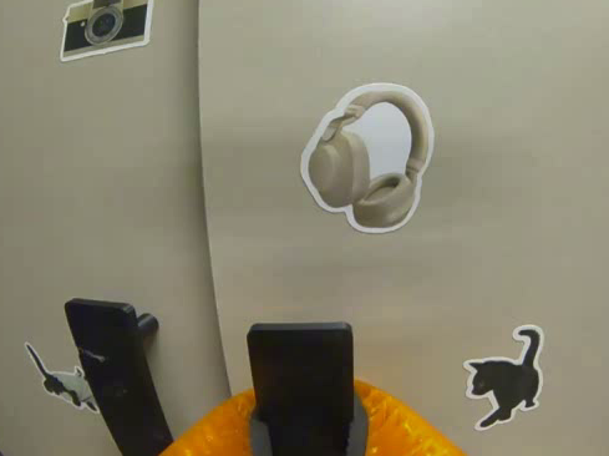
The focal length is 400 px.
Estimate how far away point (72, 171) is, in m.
0.148
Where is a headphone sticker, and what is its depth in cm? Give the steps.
Pixel: (377, 201)
Endpoints: (310, 138), (425, 171)
Span in pixels = √((425 − 310)² + (171 − 138)²) = 120 px
Physical span ≈ 3.9 cm
Distance = focal length × physical span / span in pixels = 400 × 3.9 / 120 = 13.0 cm
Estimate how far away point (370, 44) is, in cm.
12.2
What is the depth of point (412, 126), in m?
0.123
